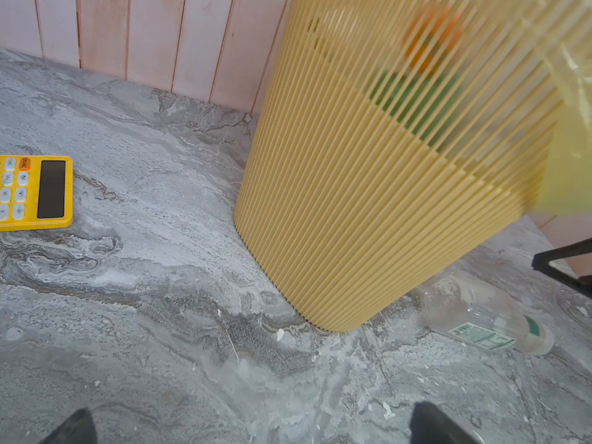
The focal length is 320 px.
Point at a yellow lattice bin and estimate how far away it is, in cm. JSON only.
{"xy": [410, 119], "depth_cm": 17.8}
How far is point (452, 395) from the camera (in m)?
0.327
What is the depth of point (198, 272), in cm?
31.6
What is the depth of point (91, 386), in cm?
23.0
